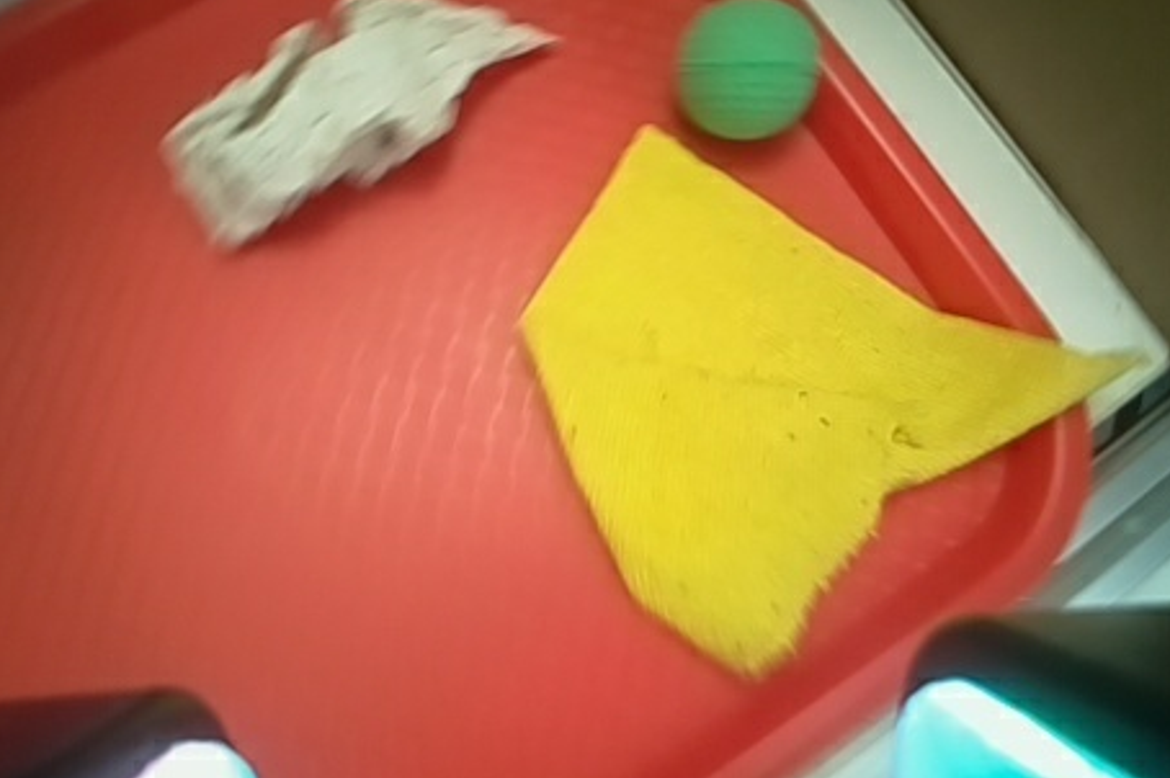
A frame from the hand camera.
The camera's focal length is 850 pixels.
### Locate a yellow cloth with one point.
x=764, y=387

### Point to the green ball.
x=746, y=65

